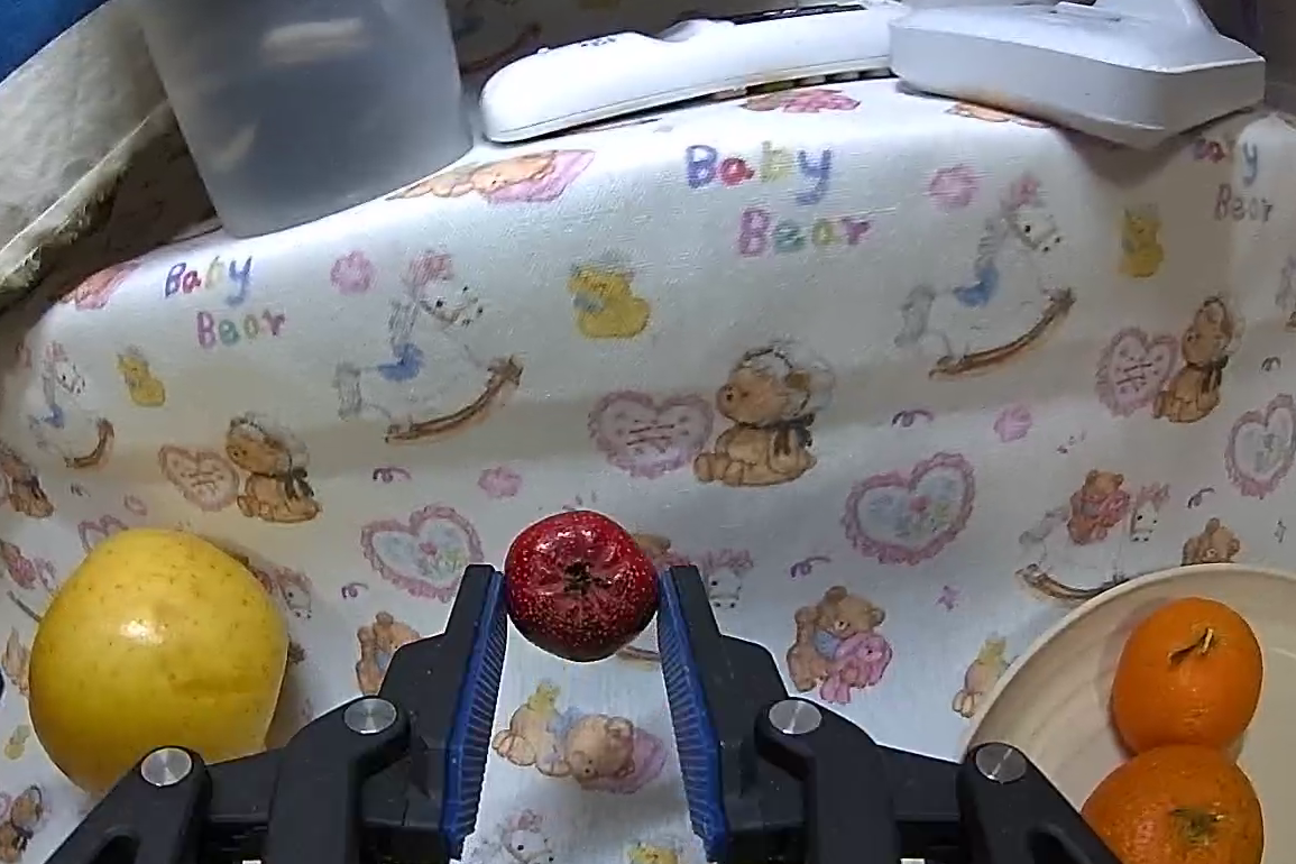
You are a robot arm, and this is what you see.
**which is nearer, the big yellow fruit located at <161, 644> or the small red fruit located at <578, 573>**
the small red fruit

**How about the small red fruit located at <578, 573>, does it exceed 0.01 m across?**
yep

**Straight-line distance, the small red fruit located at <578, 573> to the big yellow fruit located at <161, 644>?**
4 in

